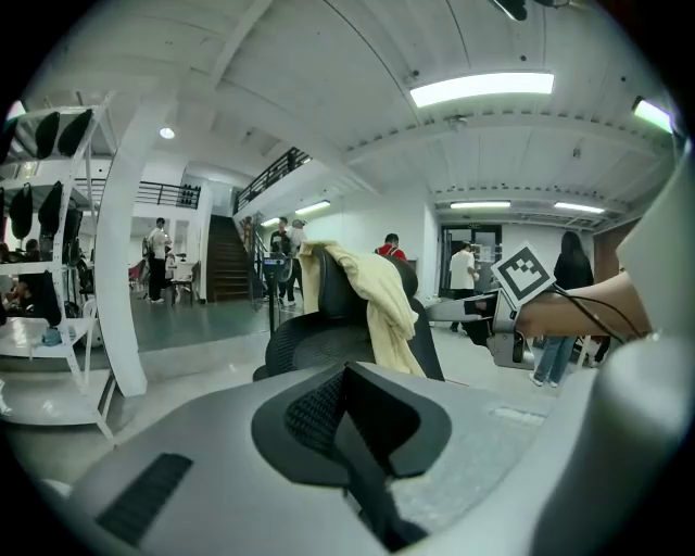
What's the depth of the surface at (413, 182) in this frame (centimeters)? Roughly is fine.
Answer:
around 285 centimeters
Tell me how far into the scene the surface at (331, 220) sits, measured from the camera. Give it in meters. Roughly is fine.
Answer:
around 4.10 meters
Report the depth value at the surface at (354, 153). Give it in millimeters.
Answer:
around 2141 millimeters
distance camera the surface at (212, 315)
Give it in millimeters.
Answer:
around 2035 millimeters
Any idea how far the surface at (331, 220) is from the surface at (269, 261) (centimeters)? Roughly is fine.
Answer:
around 316 centimeters
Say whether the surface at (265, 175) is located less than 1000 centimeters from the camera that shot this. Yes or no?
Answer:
yes
